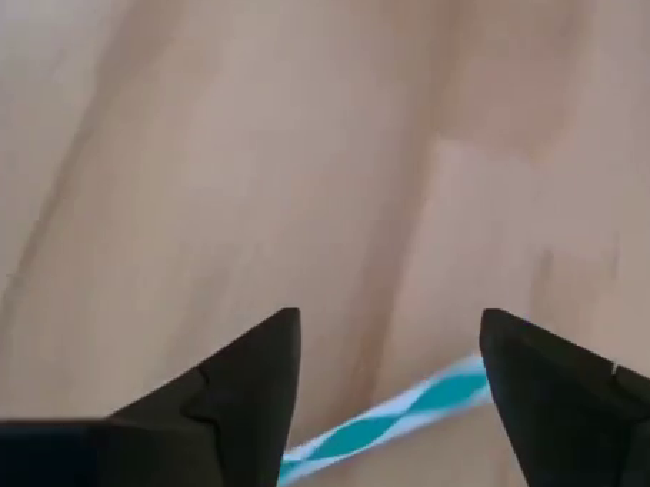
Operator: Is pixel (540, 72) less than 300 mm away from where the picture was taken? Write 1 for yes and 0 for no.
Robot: 1
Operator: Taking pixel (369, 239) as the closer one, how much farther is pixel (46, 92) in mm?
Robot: 26 mm, approximately.
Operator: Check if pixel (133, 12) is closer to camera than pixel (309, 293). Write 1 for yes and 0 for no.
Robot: 0
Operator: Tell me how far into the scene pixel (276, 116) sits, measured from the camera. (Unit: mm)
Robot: 182 mm, roughly.
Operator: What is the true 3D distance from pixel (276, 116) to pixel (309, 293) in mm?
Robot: It comes to 70 mm.
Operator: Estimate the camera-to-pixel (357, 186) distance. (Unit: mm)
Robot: About 173 mm from the camera.
